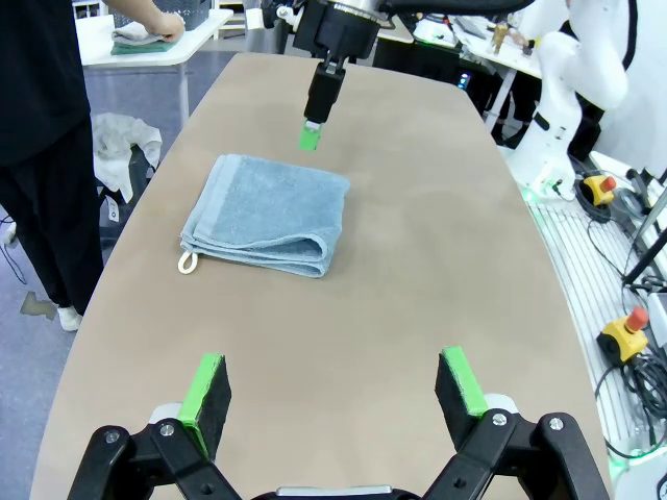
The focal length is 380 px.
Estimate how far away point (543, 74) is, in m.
0.734
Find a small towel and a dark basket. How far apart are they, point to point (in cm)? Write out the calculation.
Small towel: pixel (267, 214), depth ≈ 47.9 cm
Dark basket: pixel (195, 16), depth ≈ 92.9 cm
Offset across the image ≈ 75.2 cm
Depth offset = 92.9 - 47.9 = 45.0 cm
Total distance = √(offset across the image² + depth offset²) = √(75.2² + 45.0²) = 87.6 cm
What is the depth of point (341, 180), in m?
0.518
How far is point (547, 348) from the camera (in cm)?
40.7
